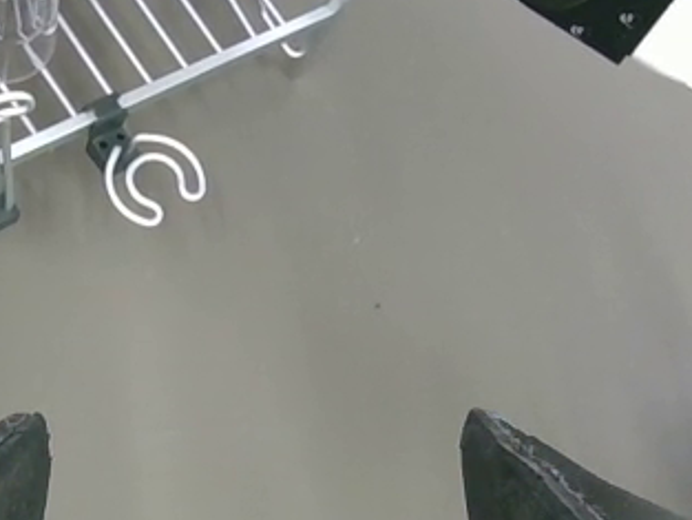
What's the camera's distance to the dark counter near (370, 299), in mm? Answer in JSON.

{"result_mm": 521}

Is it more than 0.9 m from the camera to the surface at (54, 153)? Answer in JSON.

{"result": false}

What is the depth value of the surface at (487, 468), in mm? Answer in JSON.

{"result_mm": 134}

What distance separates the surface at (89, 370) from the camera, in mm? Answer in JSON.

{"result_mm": 434}

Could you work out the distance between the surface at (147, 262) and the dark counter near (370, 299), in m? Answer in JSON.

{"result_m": 0.136}

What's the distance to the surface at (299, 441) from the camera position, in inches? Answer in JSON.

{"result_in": 18.5}

